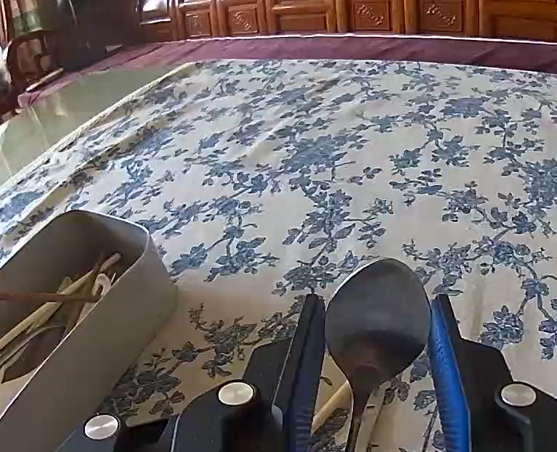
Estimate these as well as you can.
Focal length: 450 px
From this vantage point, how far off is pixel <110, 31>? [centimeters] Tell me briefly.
Somewhere near 183.7 cm.

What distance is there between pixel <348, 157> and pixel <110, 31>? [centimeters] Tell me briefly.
It comes to 184.7 cm.

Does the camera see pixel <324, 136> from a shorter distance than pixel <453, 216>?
Nope.

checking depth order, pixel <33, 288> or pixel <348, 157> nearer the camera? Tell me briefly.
Pixel <33, 288>, I think.

